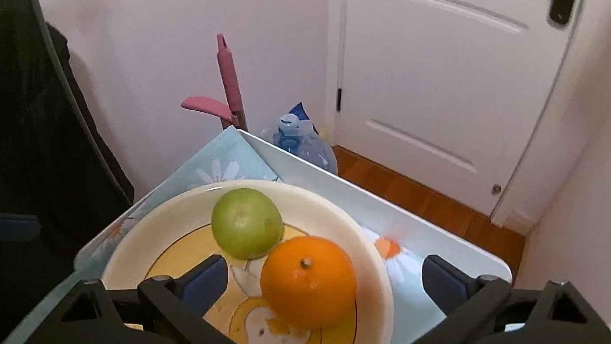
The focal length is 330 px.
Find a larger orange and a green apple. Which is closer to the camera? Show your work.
Larger orange: pixel (307, 280), depth ≈ 18.6 cm
Green apple: pixel (246, 221), depth ≈ 22.1 cm
Comparison: 18.6 < 22.1
Closer to the camera: larger orange
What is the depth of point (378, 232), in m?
0.267
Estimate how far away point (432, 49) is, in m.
0.995
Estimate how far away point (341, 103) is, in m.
1.375
